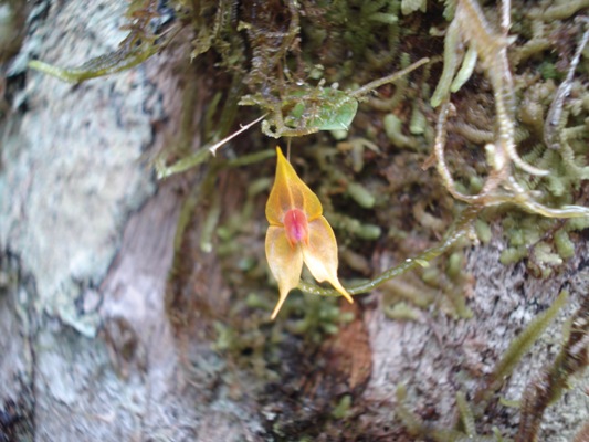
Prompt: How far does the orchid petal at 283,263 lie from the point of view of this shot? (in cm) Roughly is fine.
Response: The z-distance from the camera to the orchid petal at 283,263 is 6 cm.

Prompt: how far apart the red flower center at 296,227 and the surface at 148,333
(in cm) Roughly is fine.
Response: The distance separating the red flower center at 296,227 and the surface at 148,333 is roughly 2 cm.

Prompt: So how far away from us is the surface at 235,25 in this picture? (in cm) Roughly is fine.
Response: Along the camera's viewing axis, the surface at 235,25 is 6 cm out.

